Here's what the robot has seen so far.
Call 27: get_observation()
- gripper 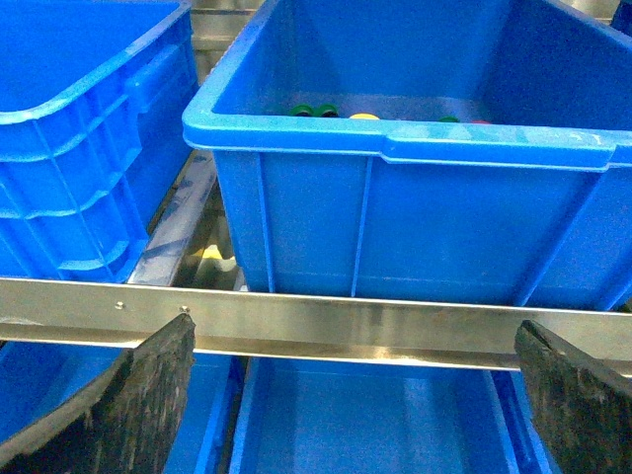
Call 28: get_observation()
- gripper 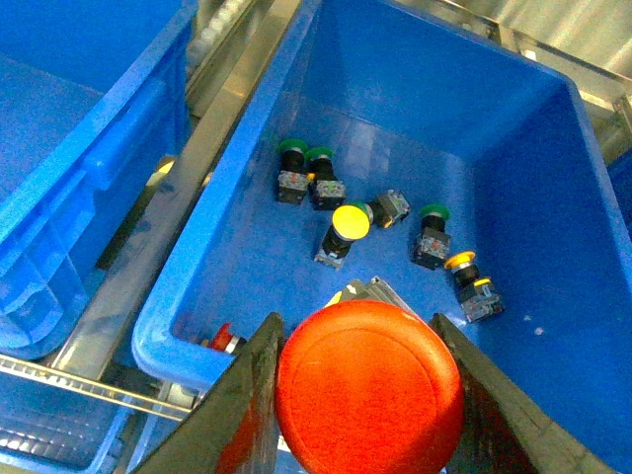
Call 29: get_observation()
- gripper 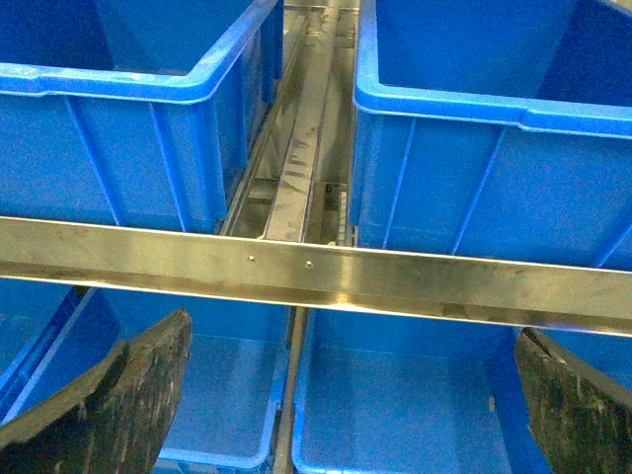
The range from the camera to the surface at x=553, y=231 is 33.9 cm.
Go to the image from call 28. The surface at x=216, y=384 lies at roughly 7.1 cm from the camera.
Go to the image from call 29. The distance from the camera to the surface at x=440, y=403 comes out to 82.5 cm.
